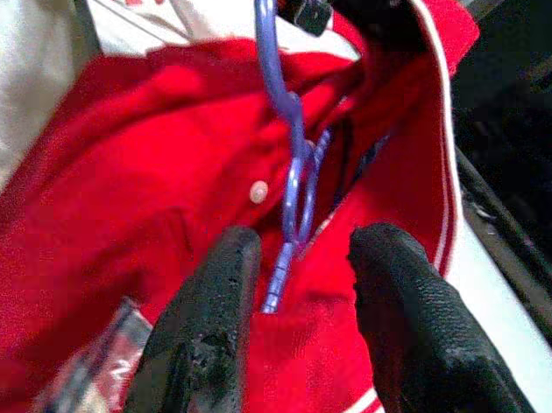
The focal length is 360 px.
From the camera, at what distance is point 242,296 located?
7.1 cm

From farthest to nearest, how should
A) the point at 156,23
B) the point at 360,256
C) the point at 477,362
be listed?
the point at 156,23, the point at 360,256, the point at 477,362

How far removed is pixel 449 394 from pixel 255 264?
0.05 m

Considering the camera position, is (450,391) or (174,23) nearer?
(450,391)

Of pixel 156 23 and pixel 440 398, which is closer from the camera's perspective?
pixel 440 398

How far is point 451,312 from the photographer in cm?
6.2

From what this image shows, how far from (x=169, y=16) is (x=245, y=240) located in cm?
26.0

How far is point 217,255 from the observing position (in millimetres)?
81

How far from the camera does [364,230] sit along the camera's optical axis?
9.1 cm

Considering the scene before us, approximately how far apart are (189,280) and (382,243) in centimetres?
4.4

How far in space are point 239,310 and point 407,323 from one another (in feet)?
0.10

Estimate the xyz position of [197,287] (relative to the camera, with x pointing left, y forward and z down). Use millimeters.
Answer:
(16, 71, 16)

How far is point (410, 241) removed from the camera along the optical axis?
0.260 feet

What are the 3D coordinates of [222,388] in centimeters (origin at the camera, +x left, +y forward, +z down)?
(0.9, 6.1, 3.1)

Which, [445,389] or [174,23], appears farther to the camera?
[174,23]

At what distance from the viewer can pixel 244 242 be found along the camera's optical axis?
9.0cm

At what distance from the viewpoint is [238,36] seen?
0.28 meters

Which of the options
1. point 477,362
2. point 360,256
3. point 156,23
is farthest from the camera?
point 156,23

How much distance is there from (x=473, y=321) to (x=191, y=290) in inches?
2.06

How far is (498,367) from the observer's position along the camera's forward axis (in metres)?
0.05

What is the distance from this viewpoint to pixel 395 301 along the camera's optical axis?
7.0cm

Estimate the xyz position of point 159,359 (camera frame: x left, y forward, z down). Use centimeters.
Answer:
(2.1, 6.3, 2.7)
